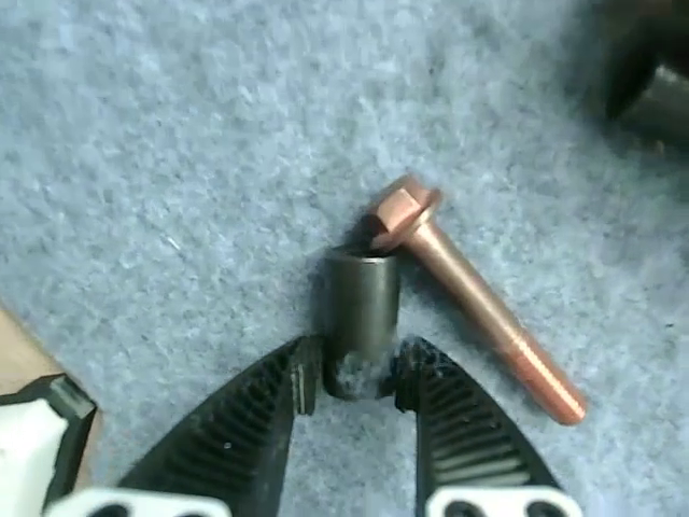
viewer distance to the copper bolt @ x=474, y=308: 0.11m.
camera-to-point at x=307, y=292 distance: 0.12m.
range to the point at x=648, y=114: 0.10m.
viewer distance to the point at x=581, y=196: 0.11m.
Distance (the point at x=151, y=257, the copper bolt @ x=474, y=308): 0.08m.
